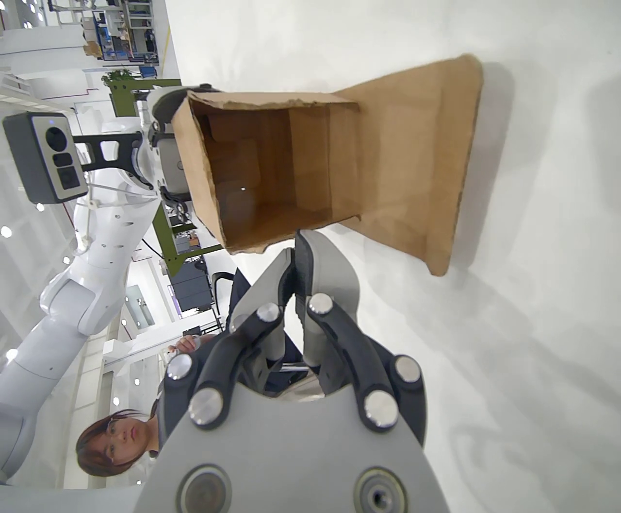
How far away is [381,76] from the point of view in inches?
3.82

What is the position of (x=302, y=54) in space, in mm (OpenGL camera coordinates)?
(-1, 119, -141)

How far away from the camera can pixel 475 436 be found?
11.0 centimetres

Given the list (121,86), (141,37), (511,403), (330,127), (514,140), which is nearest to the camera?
(514,140)

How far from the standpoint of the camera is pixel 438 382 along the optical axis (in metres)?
0.124

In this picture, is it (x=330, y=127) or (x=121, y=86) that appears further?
(x=121, y=86)

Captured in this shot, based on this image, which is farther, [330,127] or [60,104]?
[60,104]

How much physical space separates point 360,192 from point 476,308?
0.258ft

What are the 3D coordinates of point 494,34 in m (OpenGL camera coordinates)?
(0.058, 0.063, -0.061)

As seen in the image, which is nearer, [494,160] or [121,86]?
[494,160]

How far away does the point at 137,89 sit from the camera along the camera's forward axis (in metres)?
0.661

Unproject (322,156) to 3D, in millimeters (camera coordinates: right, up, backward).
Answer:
(12, 55, -146)

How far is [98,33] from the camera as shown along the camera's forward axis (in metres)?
3.408

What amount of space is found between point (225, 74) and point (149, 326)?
6.536 meters

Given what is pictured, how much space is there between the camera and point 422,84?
0.083 metres

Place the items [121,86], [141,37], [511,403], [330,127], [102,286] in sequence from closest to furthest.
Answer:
[511,403]
[330,127]
[102,286]
[121,86]
[141,37]

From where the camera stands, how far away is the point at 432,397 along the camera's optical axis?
13.1 centimetres

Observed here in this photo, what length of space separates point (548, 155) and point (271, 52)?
0.615 feet

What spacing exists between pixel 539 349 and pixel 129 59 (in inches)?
232.68

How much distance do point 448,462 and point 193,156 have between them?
245 millimetres

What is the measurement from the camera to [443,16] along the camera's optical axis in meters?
0.071

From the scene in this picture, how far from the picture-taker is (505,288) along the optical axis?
0.081 metres

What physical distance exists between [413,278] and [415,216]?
36mm
